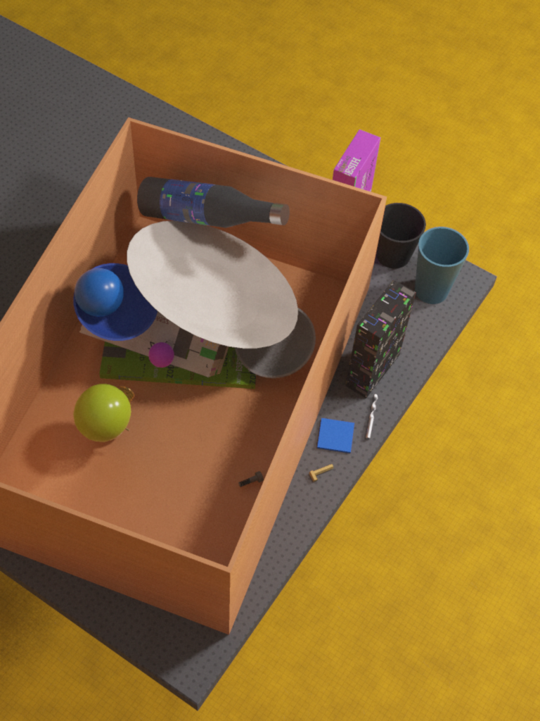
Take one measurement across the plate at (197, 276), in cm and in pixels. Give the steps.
True size ≈ 26.2 cm
Edges: (131, 241), (294, 327)
Size in pixels = sqrt((294 - 131)^2 + (327 - 241)^2) = 184 px
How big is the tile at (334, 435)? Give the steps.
True size ≈ 4.8 cm
Edges: (319, 433), (352, 438)
Size in pixels = sqrt((352 - 319)^2 + (438 - 433)^2) = 33 px
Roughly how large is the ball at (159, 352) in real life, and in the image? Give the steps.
True size ≈ 3.5 cm
Edges: (152, 345), (170, 363)
Size in pixels = sqrt((170 - 152)^2 + (363 - 345)^2) = 25 px
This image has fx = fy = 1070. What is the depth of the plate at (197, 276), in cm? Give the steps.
Distance = focal length * true size / size in pixels = 1070 * 26.2 / 184 = 152.4 cm
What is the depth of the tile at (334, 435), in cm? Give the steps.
Distance = focal length * true size / size in pixels = 1070 * 4.8 / 33 = 155.6 cm
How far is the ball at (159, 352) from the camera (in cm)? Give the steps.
Distance = focal length * true size / size in pixels = 1070 * 3.5 / 25 = 149.8 cm
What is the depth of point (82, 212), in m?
1.51
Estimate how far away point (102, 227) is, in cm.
160.5
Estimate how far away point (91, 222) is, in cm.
155.5
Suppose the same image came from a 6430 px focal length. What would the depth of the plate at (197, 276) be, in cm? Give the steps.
Distance = focal length * true size / size in pixels = 6430 * 26.2 / 184 = 915.6 cm
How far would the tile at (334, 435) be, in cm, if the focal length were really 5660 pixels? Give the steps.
Distance = focal length * true size / size in pixels = 5660 * 4.8 / 33 = 823.3 cm
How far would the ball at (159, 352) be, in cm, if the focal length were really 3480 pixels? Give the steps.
Distance = focal length * true size / size in pixels = 3480 * 3.5 / 25 = 487.2 cm
